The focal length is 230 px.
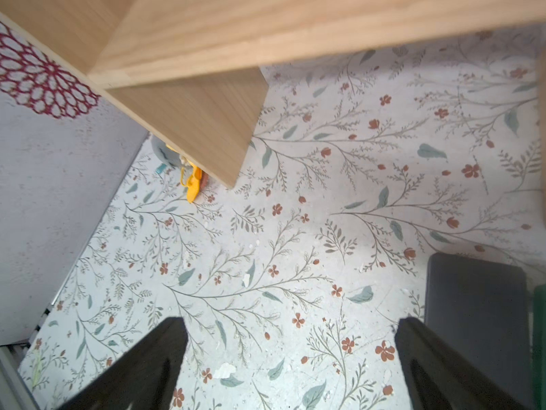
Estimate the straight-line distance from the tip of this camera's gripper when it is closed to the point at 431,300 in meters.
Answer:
0.169

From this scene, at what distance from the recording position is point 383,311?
230 mm

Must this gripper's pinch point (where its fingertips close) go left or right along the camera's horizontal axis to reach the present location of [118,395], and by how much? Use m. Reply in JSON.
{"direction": "left", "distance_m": 0.049}

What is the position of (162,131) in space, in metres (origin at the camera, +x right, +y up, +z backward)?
(-0.123, 0.077, -0.266)

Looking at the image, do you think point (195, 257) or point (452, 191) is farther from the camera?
point (195, 257)

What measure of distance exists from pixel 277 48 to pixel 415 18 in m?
0.062

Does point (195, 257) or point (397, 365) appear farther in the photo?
point (195, 257)

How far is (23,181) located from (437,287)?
70.1 cm

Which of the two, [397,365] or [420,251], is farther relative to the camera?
[420,251]

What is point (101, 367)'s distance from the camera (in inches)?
14.56

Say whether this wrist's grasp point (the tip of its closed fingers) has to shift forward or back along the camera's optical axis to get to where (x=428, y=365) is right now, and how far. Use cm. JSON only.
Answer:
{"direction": "back", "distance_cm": 2.3}

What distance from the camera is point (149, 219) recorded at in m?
0.445

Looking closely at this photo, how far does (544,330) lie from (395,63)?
13.15 inches

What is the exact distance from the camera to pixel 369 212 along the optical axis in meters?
0.271

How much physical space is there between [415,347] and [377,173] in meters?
0.236

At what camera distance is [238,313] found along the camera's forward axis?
11.87 inches

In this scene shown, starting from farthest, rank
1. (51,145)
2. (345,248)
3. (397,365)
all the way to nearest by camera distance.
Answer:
(51,145) > (345,248) > (397,365)

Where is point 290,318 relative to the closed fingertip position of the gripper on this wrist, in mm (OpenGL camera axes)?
(13, -74, -174)

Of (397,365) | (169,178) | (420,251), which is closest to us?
(397,365)

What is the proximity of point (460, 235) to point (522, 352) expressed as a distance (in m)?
0.098

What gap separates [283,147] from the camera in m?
0.367

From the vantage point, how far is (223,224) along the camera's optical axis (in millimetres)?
363

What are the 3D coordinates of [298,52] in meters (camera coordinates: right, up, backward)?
(0.013, 0.071, -0.113)

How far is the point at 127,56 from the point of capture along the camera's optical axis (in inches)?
7.18

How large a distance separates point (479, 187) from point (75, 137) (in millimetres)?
727

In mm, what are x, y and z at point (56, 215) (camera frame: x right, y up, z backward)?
(-462, -21, -531)

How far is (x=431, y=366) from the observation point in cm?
7.1
